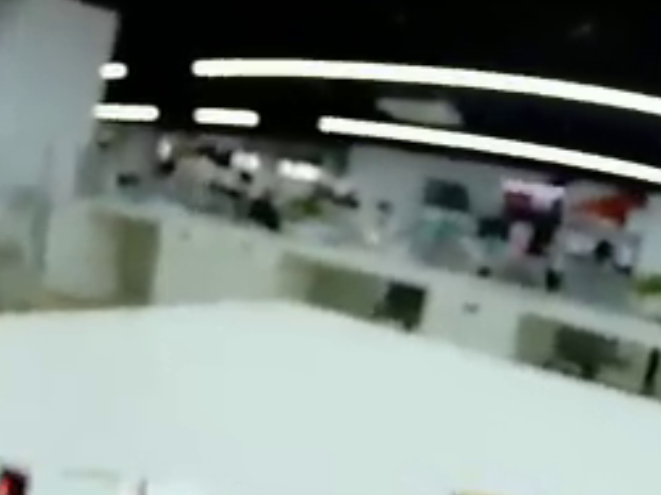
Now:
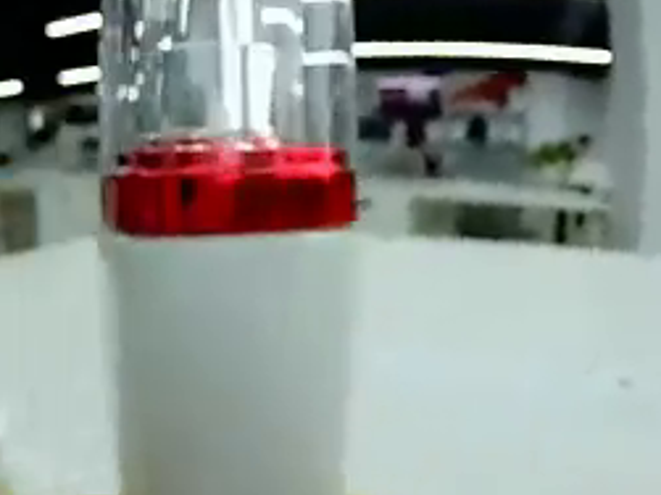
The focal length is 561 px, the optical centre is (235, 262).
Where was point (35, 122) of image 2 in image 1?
[164, 151]
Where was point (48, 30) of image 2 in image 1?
[195, 67]
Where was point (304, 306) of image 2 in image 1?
moved
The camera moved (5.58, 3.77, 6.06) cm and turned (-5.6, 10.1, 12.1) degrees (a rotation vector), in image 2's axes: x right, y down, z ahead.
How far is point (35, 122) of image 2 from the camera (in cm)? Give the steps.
Match in image 1: (164, 151)
Lens distortion: too large to triangulate
Depth by eye ~ 440.9 cm
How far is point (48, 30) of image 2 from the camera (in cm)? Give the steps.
Match in image 1: (195, 67)
Lens distortion: too large to triangulate
Depth by eye ~ 432.8 cm
